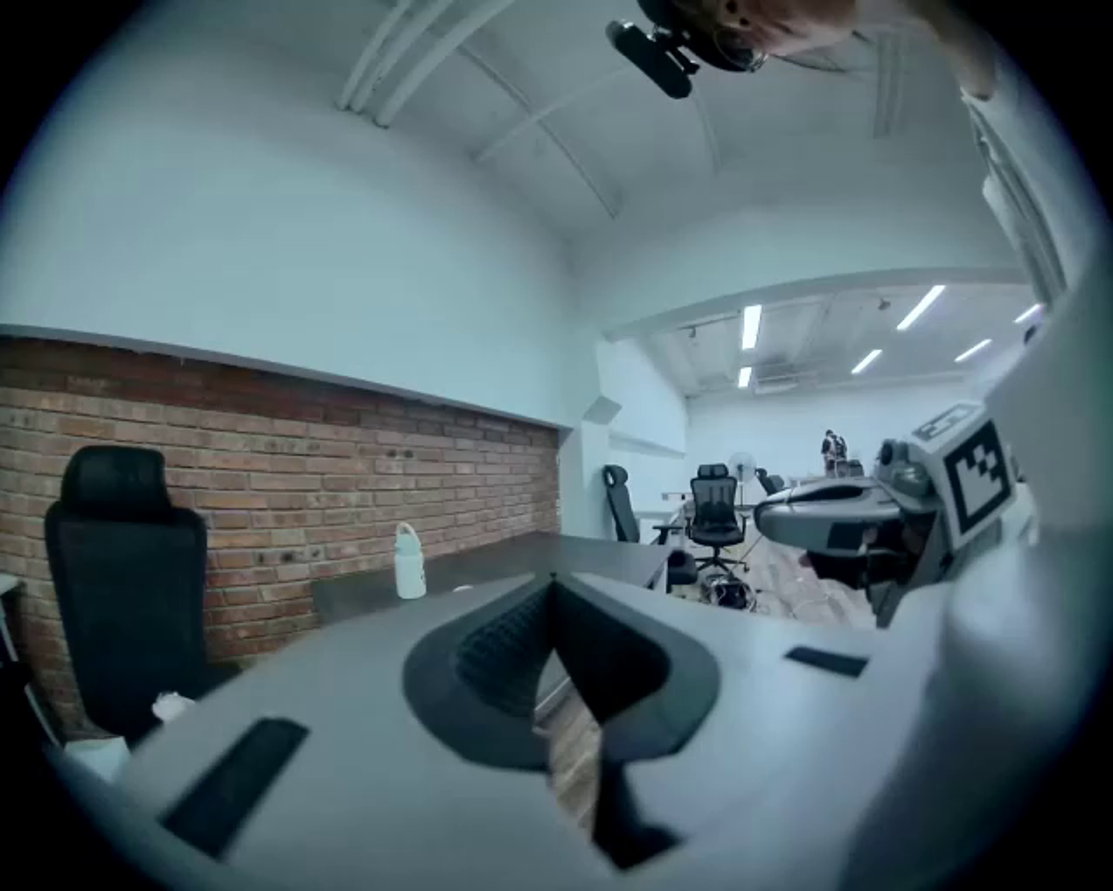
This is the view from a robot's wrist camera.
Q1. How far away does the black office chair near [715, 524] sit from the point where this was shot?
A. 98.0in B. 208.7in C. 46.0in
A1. A. 98.0in

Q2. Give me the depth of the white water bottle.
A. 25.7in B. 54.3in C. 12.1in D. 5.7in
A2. A. 25.7in

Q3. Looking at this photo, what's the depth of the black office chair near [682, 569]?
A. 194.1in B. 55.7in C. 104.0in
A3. B. 55.7in

